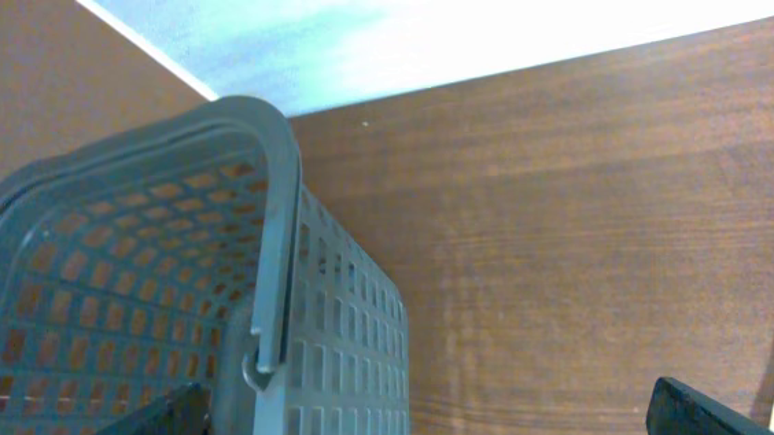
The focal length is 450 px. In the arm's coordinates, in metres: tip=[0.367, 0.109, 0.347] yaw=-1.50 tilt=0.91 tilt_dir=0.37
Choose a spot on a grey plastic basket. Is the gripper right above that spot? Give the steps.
Grey plastic basket: at (181, 275)
Spot straight below the gripper: (570, 427)
Offset right in the image ~ -0.353 m
Offset up in the image ~ 0.141 m
Image right, in the arm's axes = (cos(yaw), sin(yaw)) = (cos(-1.50), sin(-1.50)) = (0.071, -0.997)
Image up, in the arm's axes = (-sin(yaw), cos(yaw)) = (0.997, 0.071)
Move = offset right * image right + offset up * image up = -0.353 * (0.071, -0.997) + 0.141 * (0.997, 0.071) = (0.116, 0.362) m
New position = tip + move = (0.367, 0.109) + (0.116, 0.362) = (0.483, 0.471) m
Distance to move = sqrt(0.116**2 + 0.362**2) = 0.380 m
Lined up (within 0.02 m)? 0.380 >= 0.02, so no
